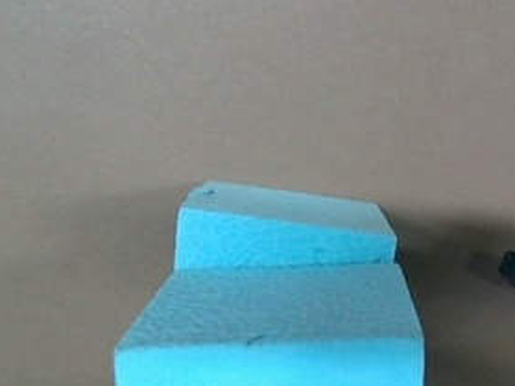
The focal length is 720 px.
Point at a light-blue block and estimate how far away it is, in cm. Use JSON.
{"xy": [233, 226], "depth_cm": 19.0}
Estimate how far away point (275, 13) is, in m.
0.24
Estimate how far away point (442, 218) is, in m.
0.26
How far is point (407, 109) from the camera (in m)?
0.25
